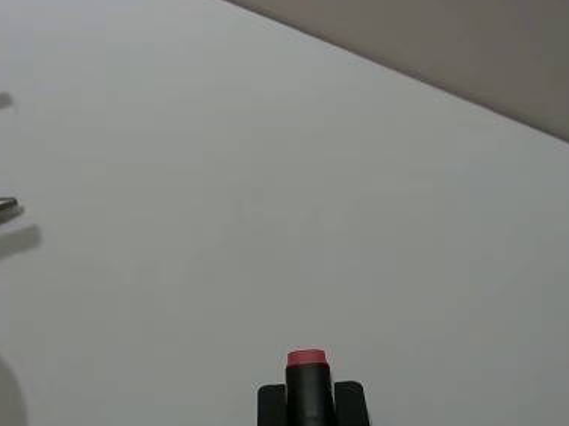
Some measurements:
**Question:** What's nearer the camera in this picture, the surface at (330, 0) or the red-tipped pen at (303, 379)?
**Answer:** red-tipped pen at (303, 379)

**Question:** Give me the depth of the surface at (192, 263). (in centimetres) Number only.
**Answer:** 22.5

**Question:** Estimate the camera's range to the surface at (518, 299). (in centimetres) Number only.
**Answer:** 20.8

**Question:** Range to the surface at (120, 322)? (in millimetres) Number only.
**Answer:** 213

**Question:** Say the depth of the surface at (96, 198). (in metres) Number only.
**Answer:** 0.246

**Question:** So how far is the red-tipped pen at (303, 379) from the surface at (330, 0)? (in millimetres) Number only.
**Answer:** 197

